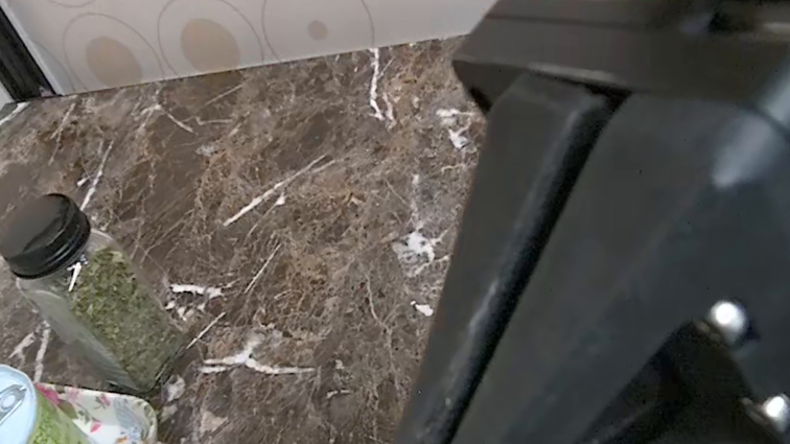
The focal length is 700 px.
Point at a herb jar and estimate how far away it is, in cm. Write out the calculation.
Location: (98, 294)
Opposite edges: (21, 206), (162, 382)
Span in pixels = sqrt((162 - 21)^2 + (382 - 206)^2) = 226 px
Physical span ≈ 11.5 cm
Depth = focal length * physical span / span in pixels = 700 * 11.5 / 226 = 35.6 cm
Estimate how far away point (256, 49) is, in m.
0.664
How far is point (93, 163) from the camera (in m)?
0.566
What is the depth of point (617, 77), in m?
0.093
